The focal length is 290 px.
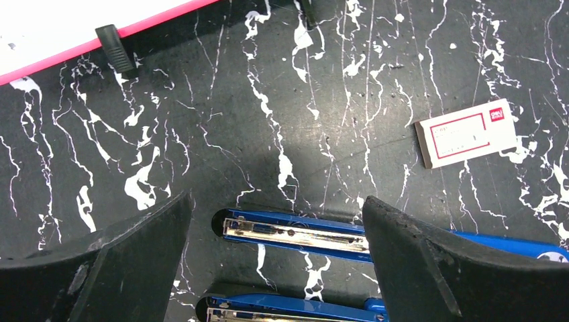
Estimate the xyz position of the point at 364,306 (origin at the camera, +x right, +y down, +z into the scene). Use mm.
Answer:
(72, 120, 244)

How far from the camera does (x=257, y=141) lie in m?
0.243

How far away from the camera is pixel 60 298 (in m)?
0.062

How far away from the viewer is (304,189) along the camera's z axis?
0.243 metres

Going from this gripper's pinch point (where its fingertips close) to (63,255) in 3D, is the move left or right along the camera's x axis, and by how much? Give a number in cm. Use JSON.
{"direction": "left", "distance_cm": 5.0}

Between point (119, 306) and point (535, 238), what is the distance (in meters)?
0.300

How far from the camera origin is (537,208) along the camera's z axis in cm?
23.5

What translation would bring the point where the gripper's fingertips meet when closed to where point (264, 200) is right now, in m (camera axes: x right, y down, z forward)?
(-0.010, 0.013, 0.096)

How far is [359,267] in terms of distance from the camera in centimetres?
24.4

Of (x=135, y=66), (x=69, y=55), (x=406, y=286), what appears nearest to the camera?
(x=406, y=286)

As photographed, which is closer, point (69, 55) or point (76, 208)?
point (69, 55)

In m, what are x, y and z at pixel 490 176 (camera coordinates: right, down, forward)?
(0.173, 0.010, 0.236)

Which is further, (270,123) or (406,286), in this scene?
(270,123)

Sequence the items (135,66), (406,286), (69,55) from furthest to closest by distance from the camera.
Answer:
(135,66), (69,55), (406,286)

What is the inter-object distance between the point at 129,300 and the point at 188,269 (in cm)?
17.2

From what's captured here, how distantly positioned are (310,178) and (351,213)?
0.046 m

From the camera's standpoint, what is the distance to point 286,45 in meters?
0.239

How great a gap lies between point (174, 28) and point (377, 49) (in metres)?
0.170

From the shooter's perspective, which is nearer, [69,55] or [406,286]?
[406,286]

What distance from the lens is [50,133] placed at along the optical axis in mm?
251

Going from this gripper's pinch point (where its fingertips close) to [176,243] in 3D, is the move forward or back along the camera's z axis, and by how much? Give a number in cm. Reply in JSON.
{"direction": "back", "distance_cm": 2.1}

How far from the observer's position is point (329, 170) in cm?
24.2

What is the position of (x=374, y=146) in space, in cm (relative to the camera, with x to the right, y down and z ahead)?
(7.9, -1.4, 23.9)

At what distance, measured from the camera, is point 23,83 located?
0.822ft

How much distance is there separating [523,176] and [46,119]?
16.02 inches

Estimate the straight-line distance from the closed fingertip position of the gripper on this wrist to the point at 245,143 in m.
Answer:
0.104

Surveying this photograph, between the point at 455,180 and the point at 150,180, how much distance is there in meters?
0.256
